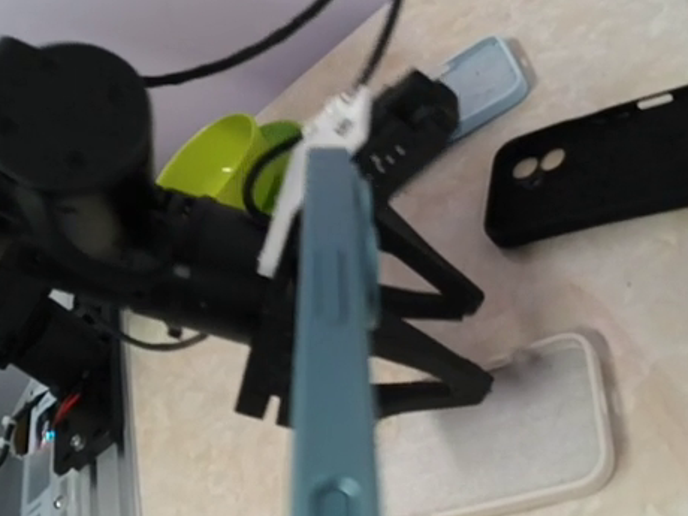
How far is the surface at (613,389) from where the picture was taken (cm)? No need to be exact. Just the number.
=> 32
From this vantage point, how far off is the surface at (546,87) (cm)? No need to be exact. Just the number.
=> 47
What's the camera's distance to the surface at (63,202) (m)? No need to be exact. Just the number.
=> 0.23
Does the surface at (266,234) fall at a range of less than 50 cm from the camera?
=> yes
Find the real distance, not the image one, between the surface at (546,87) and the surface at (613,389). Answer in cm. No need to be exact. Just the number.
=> 23
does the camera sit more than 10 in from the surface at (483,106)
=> yes
